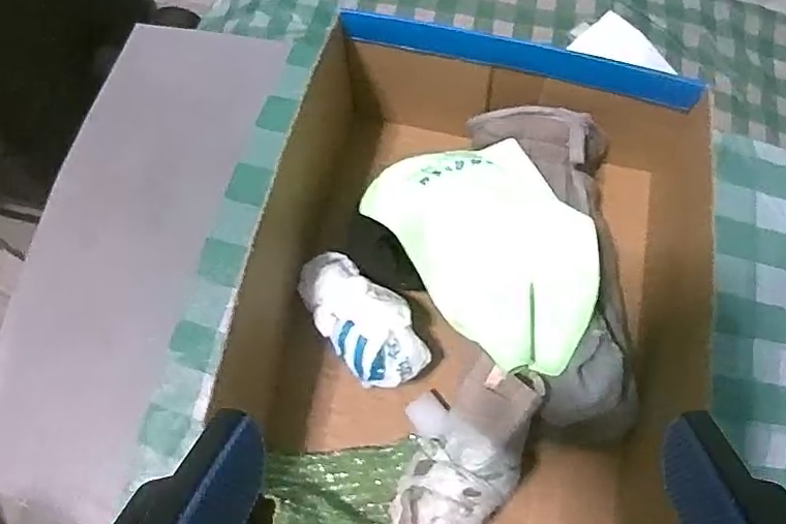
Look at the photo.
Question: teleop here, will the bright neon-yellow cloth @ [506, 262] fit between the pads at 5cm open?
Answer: no

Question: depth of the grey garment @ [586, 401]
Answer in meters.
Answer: 0.324m

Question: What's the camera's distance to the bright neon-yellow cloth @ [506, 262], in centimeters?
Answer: 35.1cm

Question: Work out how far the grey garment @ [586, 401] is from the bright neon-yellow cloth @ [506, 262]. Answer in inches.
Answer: 3.5in

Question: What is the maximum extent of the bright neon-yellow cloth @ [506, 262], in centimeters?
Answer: 14.3cm

